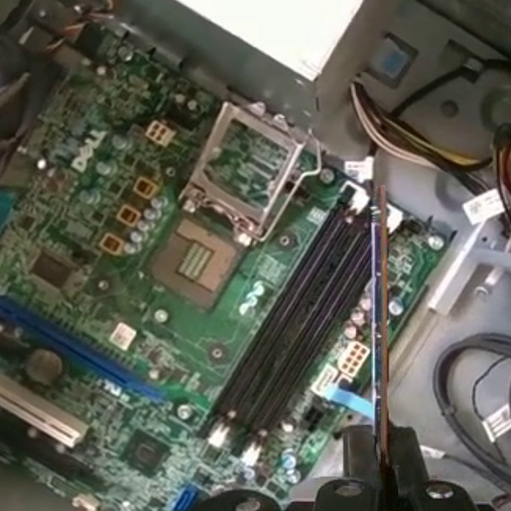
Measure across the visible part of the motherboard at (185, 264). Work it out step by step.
Real size ≈ 24.7 cm
Edges: (59, 492), (269, 116)
Size in pixels = √((269 − 59)² + (492 − 116)²) = 431 px
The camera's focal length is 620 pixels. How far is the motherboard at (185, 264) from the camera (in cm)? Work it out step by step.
Distance = focal length × real size ÷ size in pixels = 620 × 24.7 ÷ 431 = 35.5 cm
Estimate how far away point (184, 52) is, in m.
0.335
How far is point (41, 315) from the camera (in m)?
0.351
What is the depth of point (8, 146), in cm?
29.2
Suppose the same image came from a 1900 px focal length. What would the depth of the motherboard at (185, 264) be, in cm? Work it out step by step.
Distance = focal length × real size ÷ size in pixels = 1900 × 24.7 ÷ 431 = 108.9 cm
